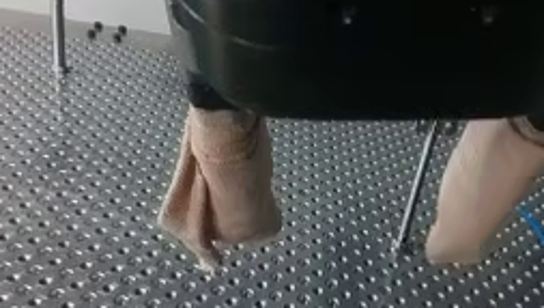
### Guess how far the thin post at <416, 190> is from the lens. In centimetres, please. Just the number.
49.2

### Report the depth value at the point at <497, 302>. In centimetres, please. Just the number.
47.1

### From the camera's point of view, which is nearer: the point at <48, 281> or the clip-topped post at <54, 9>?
point at <48, 281>

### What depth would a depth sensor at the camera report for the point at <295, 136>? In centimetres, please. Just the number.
66.1

